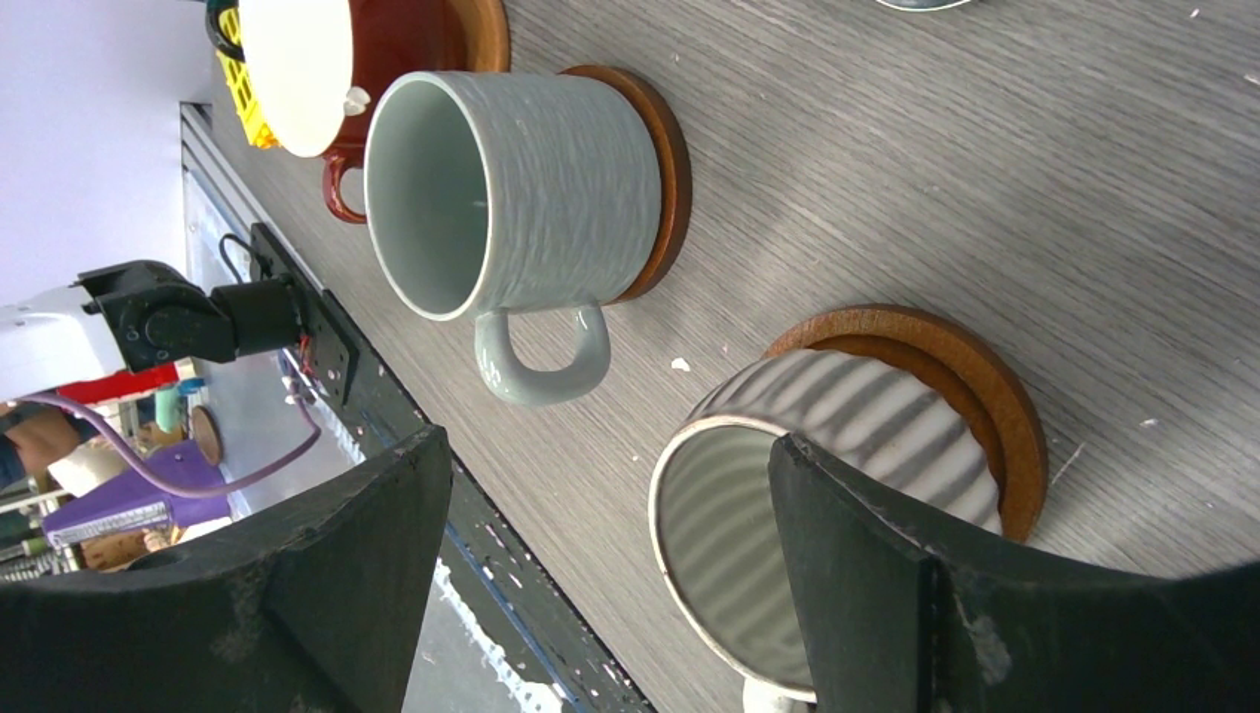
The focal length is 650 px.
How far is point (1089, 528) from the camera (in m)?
0.201
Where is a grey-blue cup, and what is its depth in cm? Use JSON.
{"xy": [510, 167], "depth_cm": 21.6}
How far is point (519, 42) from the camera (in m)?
0.323
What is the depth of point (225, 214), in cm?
67.7
